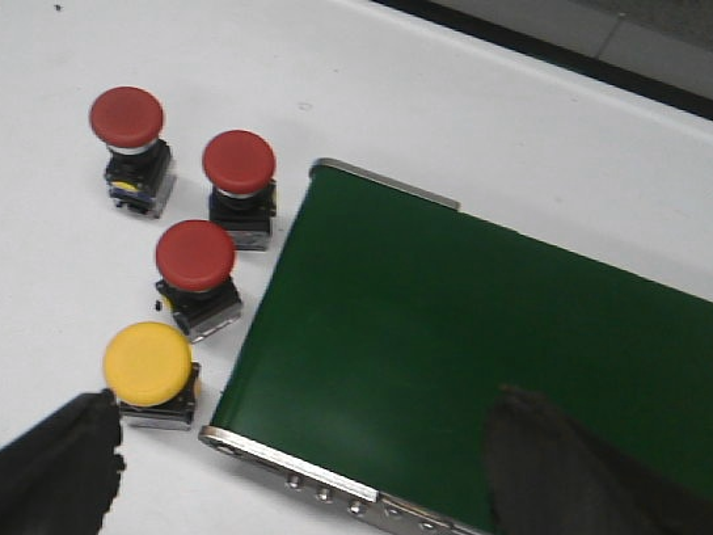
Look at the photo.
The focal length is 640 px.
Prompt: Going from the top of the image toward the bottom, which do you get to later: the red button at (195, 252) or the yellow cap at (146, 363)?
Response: the yellow cap

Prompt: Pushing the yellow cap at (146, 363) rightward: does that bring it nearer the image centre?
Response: yes

